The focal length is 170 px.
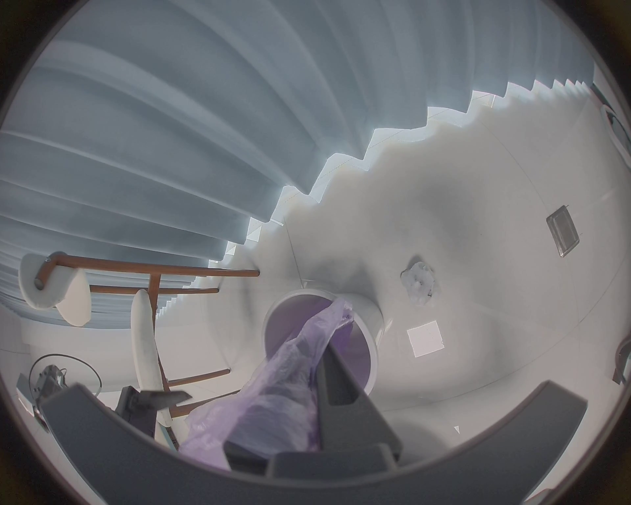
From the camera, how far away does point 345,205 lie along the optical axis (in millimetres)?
520

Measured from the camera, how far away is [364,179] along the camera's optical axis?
0.50m

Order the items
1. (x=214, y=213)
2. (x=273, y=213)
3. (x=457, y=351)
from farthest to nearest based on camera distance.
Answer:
(x=273, y=213), (x=214, y=213), (x=457, y=351)

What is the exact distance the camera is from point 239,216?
654 millimetres

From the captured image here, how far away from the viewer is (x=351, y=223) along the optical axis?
0.50 metres

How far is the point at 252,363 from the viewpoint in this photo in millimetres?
638

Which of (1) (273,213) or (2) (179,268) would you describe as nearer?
(2) (179,268)

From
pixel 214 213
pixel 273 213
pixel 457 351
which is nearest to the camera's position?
pixel 457 351

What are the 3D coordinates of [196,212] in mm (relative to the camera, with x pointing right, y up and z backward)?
(-401, 138, -500)

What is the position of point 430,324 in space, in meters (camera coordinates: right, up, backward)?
(0.290, -0.179, -0.357)

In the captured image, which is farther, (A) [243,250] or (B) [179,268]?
(A) [243,250]

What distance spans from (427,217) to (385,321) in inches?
11.72

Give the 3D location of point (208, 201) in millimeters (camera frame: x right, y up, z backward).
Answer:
(-371, 181, -525)

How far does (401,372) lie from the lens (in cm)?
36.7

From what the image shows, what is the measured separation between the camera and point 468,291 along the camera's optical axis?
31.9 centimetres

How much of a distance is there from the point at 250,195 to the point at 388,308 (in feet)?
1.77

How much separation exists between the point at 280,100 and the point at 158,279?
1.854 ft

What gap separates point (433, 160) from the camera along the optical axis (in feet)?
1.28

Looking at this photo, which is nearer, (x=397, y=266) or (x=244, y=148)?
(x=244, y=148)

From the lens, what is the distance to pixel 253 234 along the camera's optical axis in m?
0.72

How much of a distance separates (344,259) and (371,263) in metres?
0.08

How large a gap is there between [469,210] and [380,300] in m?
0.34

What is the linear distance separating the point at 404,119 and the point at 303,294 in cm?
54.8
